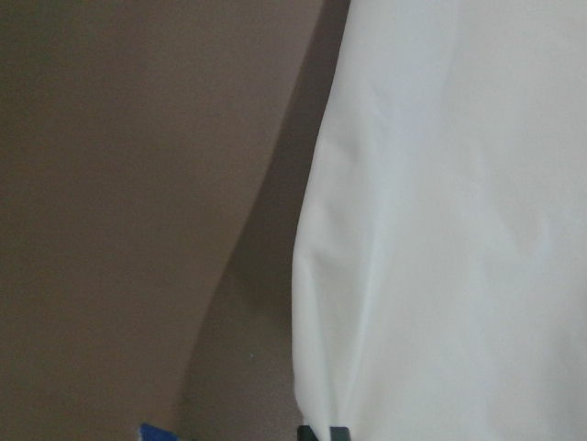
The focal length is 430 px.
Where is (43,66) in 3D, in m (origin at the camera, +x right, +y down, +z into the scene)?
(-0.114, -0.071, 0.193)

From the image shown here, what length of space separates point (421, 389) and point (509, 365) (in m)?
0.056

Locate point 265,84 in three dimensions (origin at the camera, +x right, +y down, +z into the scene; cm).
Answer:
(-1.4, -6.8, 20.8)

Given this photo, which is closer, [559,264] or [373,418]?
[373,418]

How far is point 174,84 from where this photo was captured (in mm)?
201

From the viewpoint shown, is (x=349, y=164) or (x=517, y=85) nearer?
(x=349, y=164)

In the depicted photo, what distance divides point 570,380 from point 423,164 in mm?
148

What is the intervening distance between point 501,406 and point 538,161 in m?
0.133

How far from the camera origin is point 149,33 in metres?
0.200

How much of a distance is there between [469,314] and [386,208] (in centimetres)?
7.3

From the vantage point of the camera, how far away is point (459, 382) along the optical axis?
0.720ft

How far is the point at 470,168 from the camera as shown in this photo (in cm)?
22.2

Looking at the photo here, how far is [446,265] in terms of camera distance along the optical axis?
0.719 ft

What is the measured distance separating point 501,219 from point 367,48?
0.370ft

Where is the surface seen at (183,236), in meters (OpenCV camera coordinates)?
(-0.052, 0.006, 0.202)

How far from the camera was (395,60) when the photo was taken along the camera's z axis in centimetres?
21.3

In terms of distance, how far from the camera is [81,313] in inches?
7.69

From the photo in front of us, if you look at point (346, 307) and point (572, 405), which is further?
point (572, 405)

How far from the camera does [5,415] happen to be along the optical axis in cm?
19.0

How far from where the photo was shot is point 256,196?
20.7 cm

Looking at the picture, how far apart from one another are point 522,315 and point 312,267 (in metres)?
0.129
